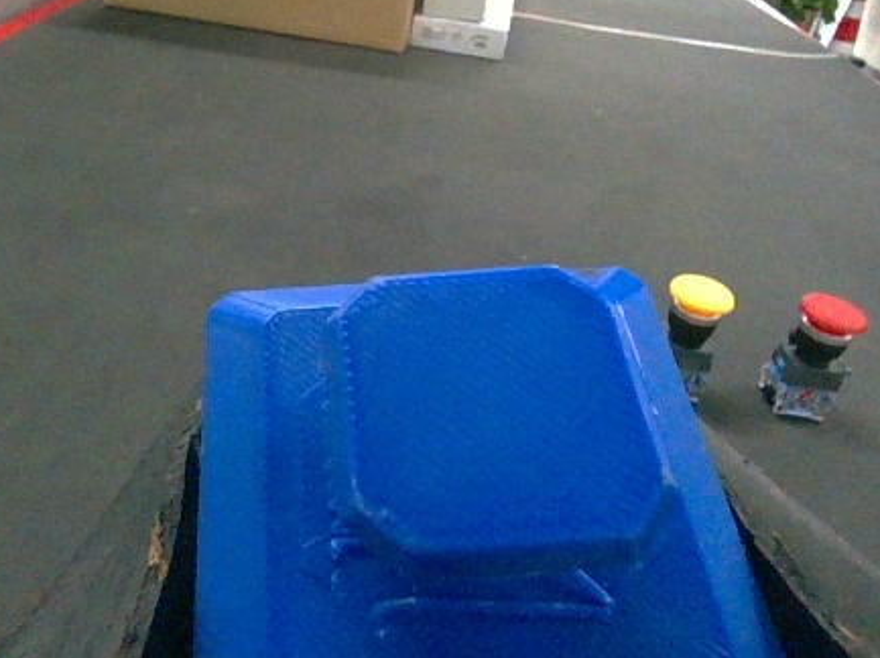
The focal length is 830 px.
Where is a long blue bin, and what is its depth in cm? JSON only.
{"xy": [460, 488], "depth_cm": 6.3}
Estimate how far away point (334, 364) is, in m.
0.069
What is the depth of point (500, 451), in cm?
6.5
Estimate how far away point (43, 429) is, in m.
0.459
